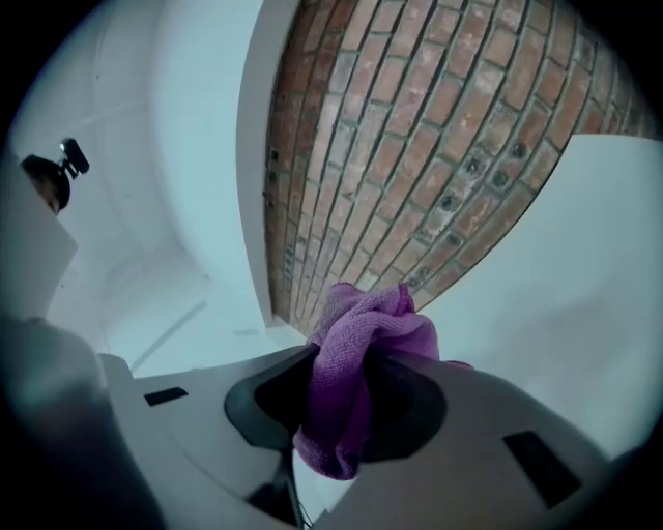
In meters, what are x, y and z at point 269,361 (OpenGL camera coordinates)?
(-0.033, -0.048, -0.070)

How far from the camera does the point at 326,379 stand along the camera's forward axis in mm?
80

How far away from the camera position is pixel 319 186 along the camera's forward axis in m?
0.43

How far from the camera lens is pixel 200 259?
1249mm

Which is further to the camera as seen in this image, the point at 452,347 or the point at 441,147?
the point at 452,347

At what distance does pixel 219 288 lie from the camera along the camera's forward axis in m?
1.44

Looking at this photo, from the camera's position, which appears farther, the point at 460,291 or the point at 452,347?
the point at 460,291

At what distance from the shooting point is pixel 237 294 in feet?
3.62

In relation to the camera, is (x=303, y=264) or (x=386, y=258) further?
(x=303, y=264)

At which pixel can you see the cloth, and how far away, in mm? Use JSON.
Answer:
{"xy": [363, 341], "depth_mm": 81}

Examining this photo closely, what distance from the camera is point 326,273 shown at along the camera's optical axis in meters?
0.64

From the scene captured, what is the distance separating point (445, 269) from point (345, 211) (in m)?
0.32

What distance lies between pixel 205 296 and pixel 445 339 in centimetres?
193.6

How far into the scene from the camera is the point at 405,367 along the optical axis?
6.2cm

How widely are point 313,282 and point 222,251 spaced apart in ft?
1.77

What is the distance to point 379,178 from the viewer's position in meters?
0.34

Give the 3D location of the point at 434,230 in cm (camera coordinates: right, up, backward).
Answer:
(24.0, 9.2, -33.6)

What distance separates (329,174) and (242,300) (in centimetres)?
114.4
